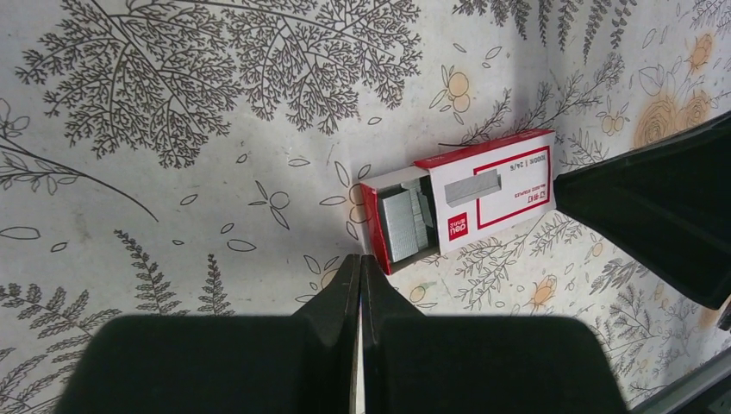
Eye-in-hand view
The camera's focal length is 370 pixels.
Is point x=112, y=104 at less than 20 centimeters from the camera?
a) No
b) Yes
b) Yes
What's the camera depth reading for point x=689, y=352?
a) 18.2 centimeters
b) 33.5 centimeters
b) 33.5 centimeters
Figure out whether point x=111, y=60 or point x=250, y=161 is nearer the camera.
a) point x=111, y=60
b) point x=250, y=161
a) point x=111, y=60
What's the camera's distance to point x=46, y=52?
a) 9.5 centimeters
b) 6.7 centimeters
c) 13.5 centimeters
d) 4.8 centimeters
a) 9.5 centimeters
How far away does point x=59, y=348 sit from the point where this was shot?
a) 2.6 centimeters
b) 7.0 centimeters
c) 11.4 centimeters
d) 4.3 centimeters
c) 11.4 centimeters
What's the distance between point x=424, y=56 and point x=46, y=52?
a) 11.7 centimeters
b) 6.1 centimeters
a) 11.7 centimeters
What's the distance between point x=250, y=161 and point x=59, y=348?
a) 5.7 centimeters
b) 8.2 centimeters
c) 12.0 centimeters
b) 8.2 centimeters
Depth to point x=424, y=56, please.
a) 14.3 centimeters
b) 25.9 centimeters
c) 7.9 centimeters
a) 14.3 centimeters
